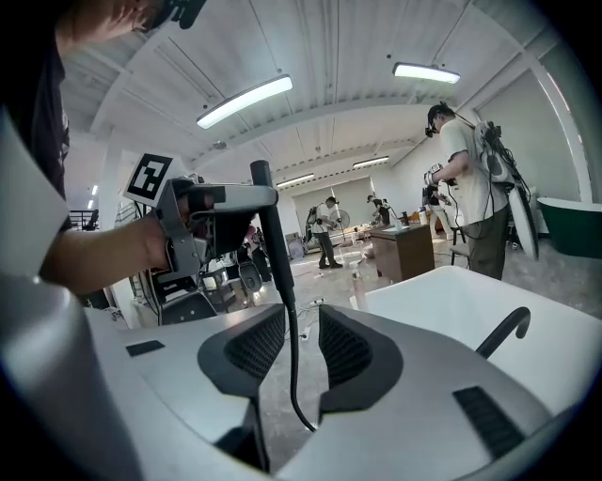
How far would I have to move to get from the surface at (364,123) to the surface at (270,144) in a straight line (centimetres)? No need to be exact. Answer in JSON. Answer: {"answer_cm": 208}
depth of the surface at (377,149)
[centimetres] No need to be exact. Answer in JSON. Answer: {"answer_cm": 343}
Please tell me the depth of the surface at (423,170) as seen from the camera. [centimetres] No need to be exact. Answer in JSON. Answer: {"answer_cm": 326}
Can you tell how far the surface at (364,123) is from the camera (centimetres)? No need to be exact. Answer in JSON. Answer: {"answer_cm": 245}
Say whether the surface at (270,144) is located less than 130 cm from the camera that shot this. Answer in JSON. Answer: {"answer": false}
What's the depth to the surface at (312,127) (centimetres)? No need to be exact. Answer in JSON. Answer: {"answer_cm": 238}
